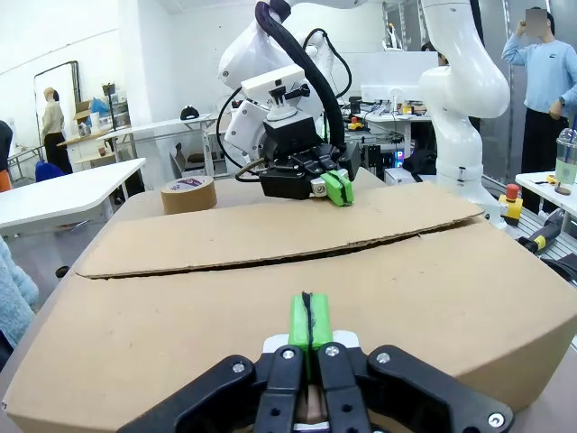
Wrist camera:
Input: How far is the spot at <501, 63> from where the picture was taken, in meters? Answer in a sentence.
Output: Seen from the camera, the spot at <501, 63> lies at a depth of 2.71 meters.
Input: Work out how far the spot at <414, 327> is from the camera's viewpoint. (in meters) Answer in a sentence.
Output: The distance between the lens and the spot at <414, 327> is 0.15 meters.
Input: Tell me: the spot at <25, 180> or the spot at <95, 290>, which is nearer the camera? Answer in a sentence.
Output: Of the spot at <25, 180> and the spot at <95, 290>, the lower depth value goes to the spot at <95, 290>.
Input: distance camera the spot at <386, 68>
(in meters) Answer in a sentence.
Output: The camera sees the spot at <386, 68> at a depth of 2.09 meters.
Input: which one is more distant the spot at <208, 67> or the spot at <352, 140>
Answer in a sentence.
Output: Of the spot at <208, 67> and the spot at <352, 140>, the one sitting further away is the spot at <208, 67>.
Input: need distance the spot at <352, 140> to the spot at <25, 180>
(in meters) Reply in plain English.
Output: Straight-line distance, the spot at <352, 140> to the spot at <25, 180>: 5.84 meters.
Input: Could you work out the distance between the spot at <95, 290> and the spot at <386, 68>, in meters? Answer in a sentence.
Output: The distance separating the spot at <95, 290> and the spot at <386, 68> is roughly 2.37 meters.
